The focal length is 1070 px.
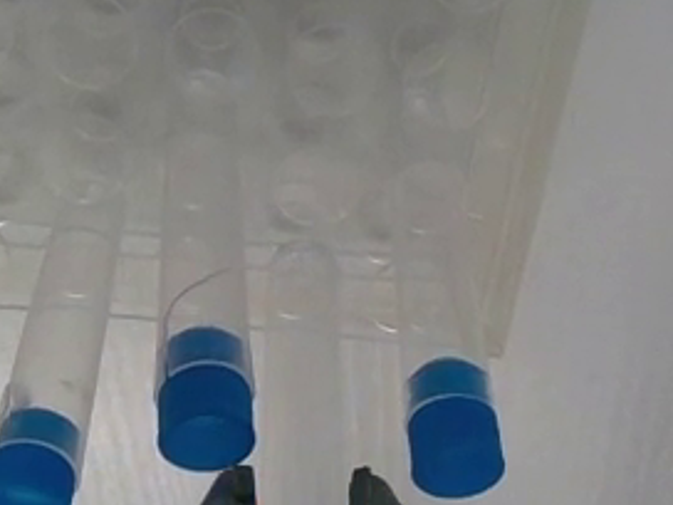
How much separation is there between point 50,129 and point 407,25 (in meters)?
0.07

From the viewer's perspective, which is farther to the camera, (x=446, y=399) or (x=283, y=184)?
(x=283, y=184)

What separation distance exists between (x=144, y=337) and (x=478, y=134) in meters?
0.08

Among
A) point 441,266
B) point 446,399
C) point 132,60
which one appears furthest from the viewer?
point 441,266

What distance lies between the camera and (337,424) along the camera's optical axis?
0.23 m

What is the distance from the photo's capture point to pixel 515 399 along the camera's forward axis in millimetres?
240

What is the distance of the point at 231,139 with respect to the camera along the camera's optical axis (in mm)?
208

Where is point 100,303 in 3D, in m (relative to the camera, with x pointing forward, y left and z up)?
(0.218, 0.048, -0.011)

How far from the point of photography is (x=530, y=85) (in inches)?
8.29

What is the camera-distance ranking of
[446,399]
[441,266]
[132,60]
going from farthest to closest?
[441,266]
[132,60]
[446,399]

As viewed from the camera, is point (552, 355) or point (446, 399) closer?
point (446, 399)

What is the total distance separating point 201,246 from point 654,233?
0.10m

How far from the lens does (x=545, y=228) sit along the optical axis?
224 millimetres

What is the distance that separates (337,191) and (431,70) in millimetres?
29

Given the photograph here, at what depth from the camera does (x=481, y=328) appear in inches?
9.05

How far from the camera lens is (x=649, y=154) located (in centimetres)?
21.9

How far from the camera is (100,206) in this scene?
0.21 meters

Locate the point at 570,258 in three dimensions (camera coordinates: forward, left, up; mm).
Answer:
(227, -49, -2)

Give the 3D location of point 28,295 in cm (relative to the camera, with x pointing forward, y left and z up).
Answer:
(21.7, 6.3, -0.9)

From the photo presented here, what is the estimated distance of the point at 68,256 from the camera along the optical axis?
0.703 feet

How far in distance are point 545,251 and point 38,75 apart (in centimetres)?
10.7

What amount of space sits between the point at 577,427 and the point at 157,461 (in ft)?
0.32
